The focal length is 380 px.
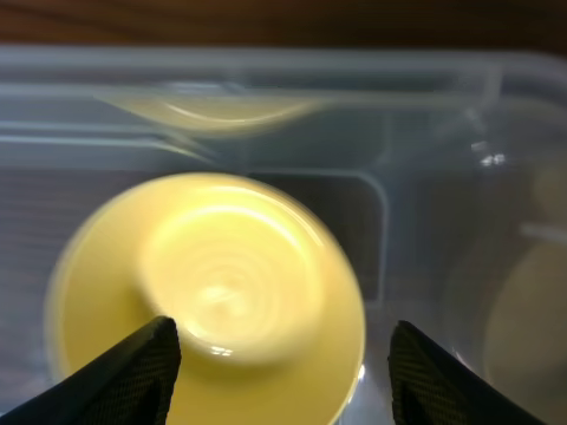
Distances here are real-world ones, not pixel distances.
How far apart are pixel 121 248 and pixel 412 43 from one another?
173 mm

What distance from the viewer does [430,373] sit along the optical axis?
7.6 centimetres

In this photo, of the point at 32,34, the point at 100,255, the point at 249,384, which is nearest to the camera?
the point at 100,255

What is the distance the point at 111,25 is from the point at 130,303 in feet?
0.482

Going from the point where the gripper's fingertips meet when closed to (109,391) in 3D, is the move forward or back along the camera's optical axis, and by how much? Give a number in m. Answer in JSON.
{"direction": "back", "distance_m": 0.023}

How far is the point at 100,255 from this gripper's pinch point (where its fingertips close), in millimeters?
97

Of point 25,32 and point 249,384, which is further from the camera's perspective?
point 25,32

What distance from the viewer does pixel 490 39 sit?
193 mm

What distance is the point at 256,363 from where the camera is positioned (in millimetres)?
189

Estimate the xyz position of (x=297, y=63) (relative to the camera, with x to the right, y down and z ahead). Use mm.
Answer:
(7, -78, 199)

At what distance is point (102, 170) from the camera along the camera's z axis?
209 mm

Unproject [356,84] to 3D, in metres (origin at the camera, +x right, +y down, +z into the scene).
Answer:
(0.038, -0.066, 0.198)

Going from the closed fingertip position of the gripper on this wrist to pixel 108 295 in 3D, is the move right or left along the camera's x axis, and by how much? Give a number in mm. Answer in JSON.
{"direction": "left", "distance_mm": 74}

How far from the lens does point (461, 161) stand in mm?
199

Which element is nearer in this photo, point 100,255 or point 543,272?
point 100,255

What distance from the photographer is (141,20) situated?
0.201m

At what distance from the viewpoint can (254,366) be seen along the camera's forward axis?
189 mm

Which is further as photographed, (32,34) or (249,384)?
(32,34)

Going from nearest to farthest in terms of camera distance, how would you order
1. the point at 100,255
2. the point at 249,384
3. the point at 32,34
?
the point at 100,255, the point at 249,384, the point at 32,34

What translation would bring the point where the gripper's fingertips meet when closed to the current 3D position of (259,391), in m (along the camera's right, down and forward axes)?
(-0.010, 0.049, 0.084)

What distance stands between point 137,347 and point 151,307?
0.345 feet

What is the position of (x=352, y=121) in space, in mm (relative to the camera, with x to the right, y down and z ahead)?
(36, -48, 200)

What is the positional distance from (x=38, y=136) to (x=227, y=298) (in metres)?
0.139

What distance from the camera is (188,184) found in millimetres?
165

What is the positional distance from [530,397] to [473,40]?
191 mm

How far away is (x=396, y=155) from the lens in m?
0.200

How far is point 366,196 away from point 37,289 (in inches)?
7.59
